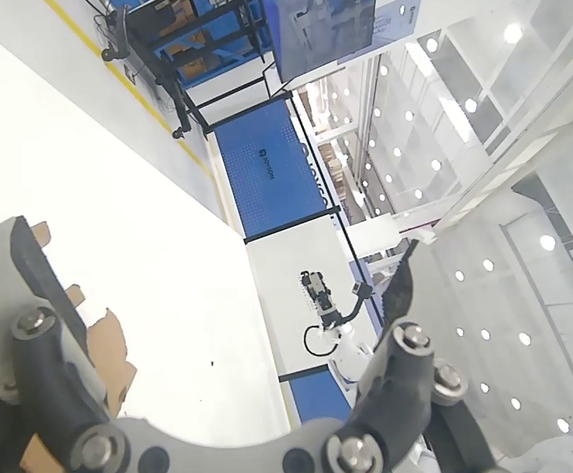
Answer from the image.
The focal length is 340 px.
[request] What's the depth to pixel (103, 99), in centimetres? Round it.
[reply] about 171 centimetres
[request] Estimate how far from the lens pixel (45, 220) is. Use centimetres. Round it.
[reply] about 26 centimetres
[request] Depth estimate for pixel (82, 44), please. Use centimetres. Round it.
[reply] about 164 centimetres
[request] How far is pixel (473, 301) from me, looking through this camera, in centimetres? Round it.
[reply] about 659 centimetres
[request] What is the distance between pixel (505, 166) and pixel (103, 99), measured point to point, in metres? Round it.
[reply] about 5.35 metres
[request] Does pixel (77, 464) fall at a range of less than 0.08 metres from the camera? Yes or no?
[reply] yes
